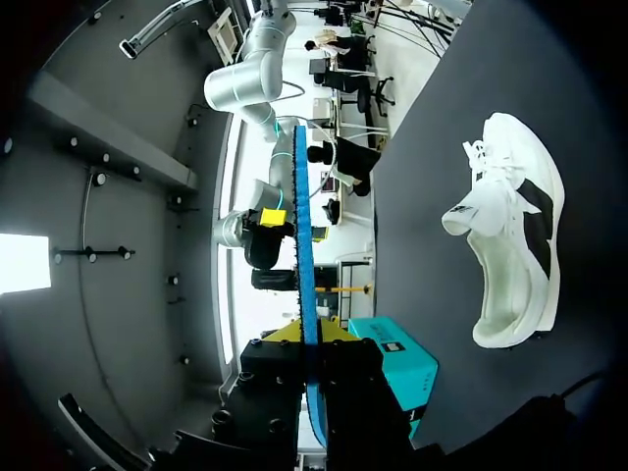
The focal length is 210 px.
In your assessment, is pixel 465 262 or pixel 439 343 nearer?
pixel 465 262

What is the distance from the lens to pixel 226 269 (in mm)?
3079

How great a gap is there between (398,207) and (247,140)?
355.4 cm

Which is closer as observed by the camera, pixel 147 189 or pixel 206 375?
pixel 147 189

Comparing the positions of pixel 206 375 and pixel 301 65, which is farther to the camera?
pixel 301 65

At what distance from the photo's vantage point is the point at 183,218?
295.6cm

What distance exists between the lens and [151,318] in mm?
2120

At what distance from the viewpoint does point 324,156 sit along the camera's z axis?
6.666ft

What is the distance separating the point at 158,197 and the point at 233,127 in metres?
1.773

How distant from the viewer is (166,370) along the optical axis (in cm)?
214.9

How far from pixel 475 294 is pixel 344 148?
205.7cm

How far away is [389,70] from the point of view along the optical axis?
6.989ft

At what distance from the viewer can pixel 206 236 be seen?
118.39 inches

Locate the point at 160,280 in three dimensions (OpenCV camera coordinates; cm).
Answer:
(-224.5, 58.2, 243.7)

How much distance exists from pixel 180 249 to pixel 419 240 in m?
3.456

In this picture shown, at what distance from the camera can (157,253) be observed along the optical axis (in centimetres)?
240.2

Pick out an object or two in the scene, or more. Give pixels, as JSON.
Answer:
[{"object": "insole", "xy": [305, 255]}]

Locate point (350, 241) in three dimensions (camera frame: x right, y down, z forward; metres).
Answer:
(0.606, 0.016, 3.198)
